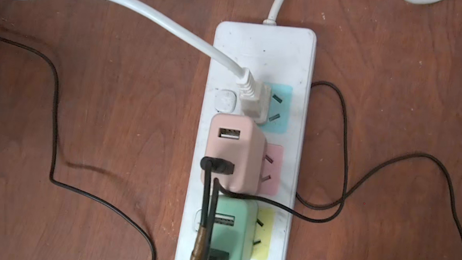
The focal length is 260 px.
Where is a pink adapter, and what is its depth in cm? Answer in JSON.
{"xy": [237, 142], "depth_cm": 14.3}
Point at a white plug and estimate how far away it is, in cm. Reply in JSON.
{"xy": [255, 91], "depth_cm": 16.7}
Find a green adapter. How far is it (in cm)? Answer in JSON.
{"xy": [232, 243], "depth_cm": 13.7}
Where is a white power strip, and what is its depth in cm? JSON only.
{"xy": [276, 50], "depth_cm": 19.5}
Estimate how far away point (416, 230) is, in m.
0.203
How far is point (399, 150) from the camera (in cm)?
21.0
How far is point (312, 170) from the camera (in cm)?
21.4
